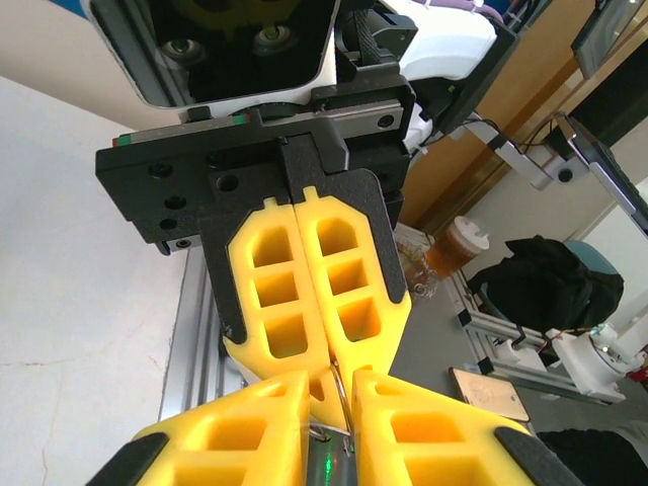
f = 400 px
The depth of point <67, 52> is 598 mm.
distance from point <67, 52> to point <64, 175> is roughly 218 mm
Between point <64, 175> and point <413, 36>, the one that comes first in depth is point <413, 36>.
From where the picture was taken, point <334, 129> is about 119 mm away.
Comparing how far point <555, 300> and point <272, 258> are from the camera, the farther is point <555, 300>.
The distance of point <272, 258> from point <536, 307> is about 1756 mm.
